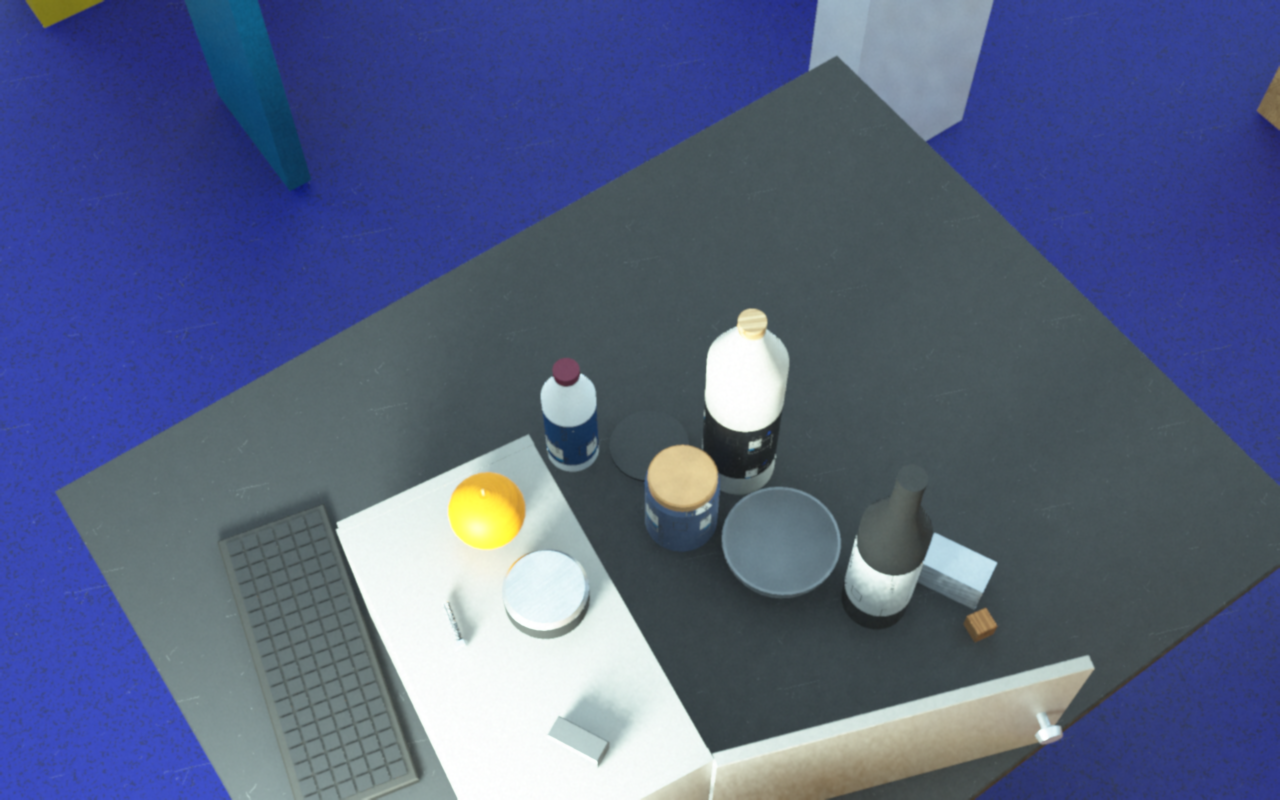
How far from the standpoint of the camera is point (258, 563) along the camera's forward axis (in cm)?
178.8

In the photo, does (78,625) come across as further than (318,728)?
Yes

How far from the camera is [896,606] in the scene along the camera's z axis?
5.611 ft

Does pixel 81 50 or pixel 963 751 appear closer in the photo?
pixel 963 751

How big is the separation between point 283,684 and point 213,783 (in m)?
0.881

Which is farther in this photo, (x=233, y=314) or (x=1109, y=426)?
(x=233, y=314)

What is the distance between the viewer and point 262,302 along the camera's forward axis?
2.959m

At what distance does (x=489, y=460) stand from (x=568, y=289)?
1.446 feet

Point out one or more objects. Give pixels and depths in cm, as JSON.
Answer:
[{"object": "cube", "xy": [980, 625], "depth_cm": 173.7}, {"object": "bottle", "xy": [570, 417], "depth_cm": 175.4}]

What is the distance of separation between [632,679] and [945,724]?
316 millimetres

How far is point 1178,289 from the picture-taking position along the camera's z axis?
9.723 feet

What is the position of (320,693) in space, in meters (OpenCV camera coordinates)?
(-0.353, 0.324, 1.709)

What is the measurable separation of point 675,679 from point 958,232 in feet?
2.380

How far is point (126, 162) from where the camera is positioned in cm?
313.2

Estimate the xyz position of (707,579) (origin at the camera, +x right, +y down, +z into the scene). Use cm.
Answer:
(7.8, 20.8, 179.4)

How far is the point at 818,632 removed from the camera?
1760 millimetres

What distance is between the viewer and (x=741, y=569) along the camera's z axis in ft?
5.847

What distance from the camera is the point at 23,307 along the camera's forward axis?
2.955 meters
